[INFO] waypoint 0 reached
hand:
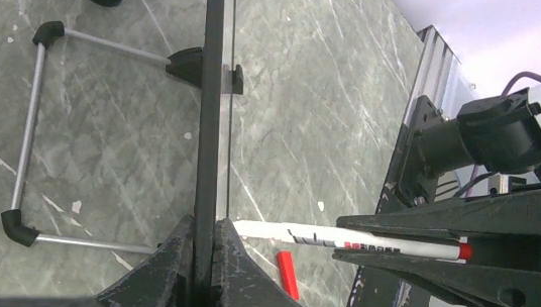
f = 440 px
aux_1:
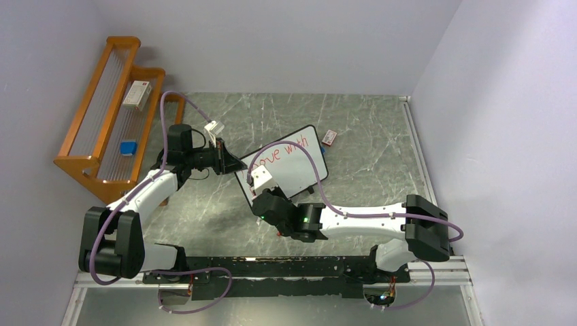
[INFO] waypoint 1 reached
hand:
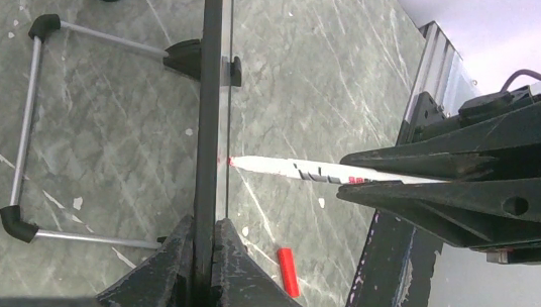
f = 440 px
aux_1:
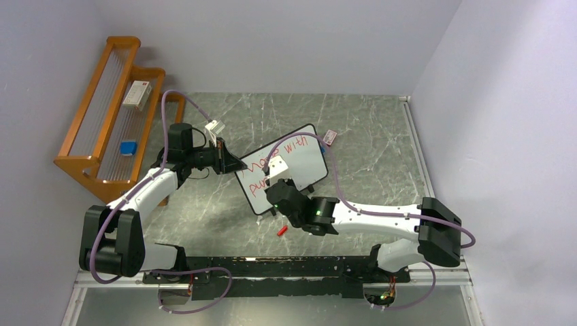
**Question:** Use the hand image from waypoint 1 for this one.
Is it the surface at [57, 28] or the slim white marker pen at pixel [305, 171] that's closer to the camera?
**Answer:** slim white marker pen at pixel [305, 171]

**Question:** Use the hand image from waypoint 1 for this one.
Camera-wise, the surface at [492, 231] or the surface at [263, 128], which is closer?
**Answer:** surface at [492, 231]

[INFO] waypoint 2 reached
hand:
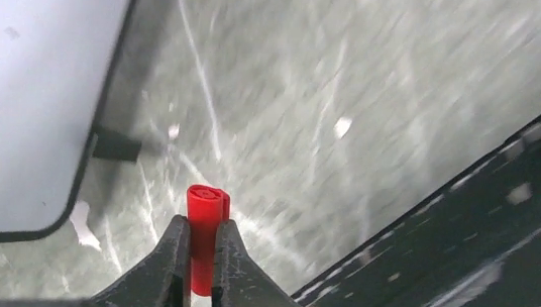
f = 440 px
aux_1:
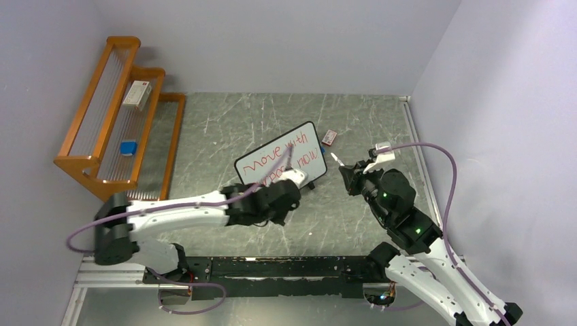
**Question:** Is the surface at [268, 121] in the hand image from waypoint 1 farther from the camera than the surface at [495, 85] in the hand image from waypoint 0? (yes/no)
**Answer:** no

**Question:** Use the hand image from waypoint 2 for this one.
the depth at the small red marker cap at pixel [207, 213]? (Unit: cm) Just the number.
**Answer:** 13.3

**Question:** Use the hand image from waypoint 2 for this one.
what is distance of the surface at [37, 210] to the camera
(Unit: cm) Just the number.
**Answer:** 21.8

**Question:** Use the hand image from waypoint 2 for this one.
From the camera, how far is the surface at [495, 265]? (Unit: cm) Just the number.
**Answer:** 30.6

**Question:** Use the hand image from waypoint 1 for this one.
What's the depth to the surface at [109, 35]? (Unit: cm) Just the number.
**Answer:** 32.3

